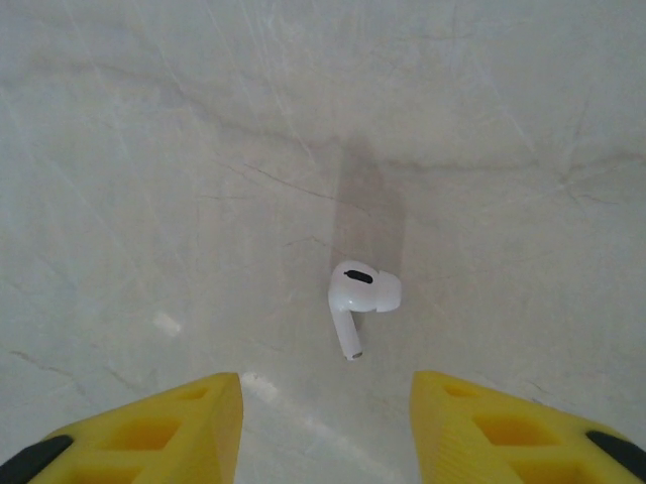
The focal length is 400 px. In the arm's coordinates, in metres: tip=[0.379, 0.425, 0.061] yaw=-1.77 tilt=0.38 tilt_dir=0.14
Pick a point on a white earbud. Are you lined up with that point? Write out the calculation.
White earbud: at (359, 289)
Spot straight below the gripper: (340, 335)
Gap right in the image ≈ 0.006 m
Gap up in the image ≈ 0.019 m
Image right, in the arm's axes = (cos(yaw), sin(yaw)) = (cos(-1.77), sin(-1.77)) = (-0.198, -0.980)
Image up, in the arm's axes = (-sin(yaw), cos(yaw)) = (0.980, -0.198)
Move = gap right × image right + gap up × image up = 0.006 × (-0.198, -0.980) + 0.019 × (0.980, -0.198) = (0.017, -0.010) m
New position = tip + move = (0.379, 0.425) + (0.017, -0.010) = (0.396, 0.415) m
Distance to move = √(0.017² + (-0.010)²) = 0.01972 m
Lined up (within 0.02 m)? 0.01972 < 0.02, so yes
